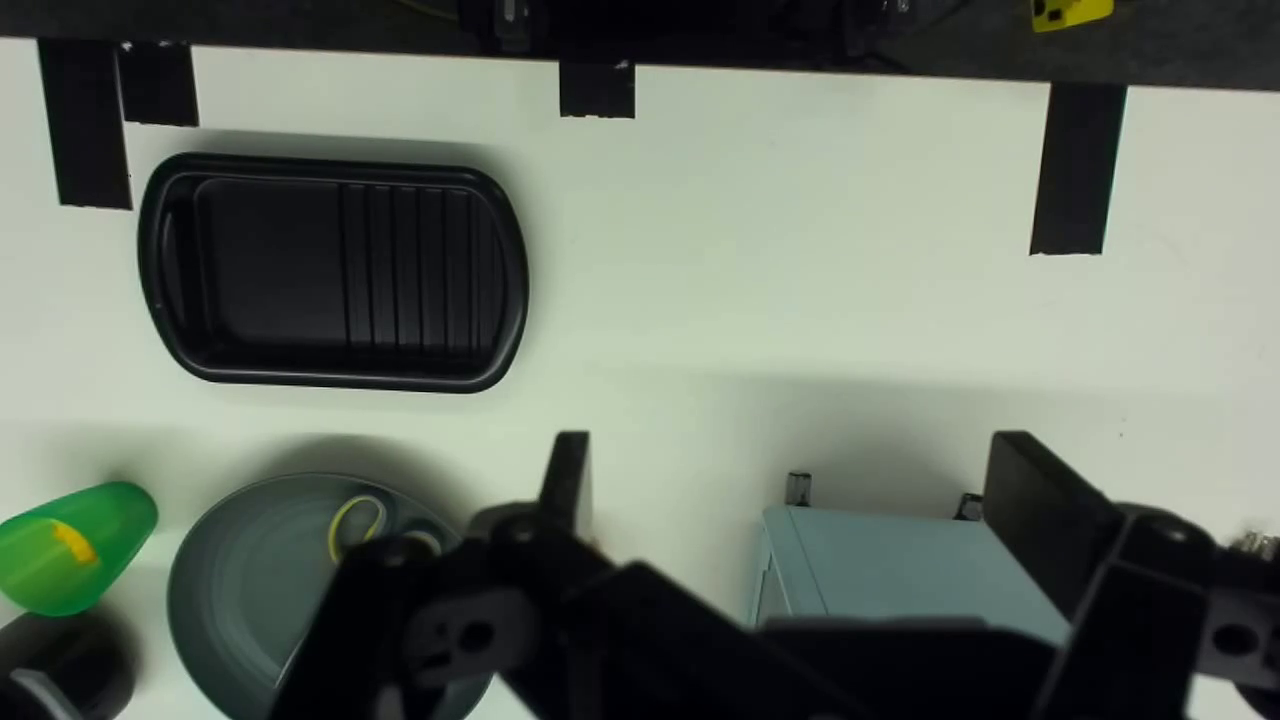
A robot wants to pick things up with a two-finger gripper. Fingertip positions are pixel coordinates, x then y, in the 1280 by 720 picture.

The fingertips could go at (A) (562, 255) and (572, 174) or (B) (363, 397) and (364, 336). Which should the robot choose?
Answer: B

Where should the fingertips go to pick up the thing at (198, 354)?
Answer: [[351, 339], [355, 394]]

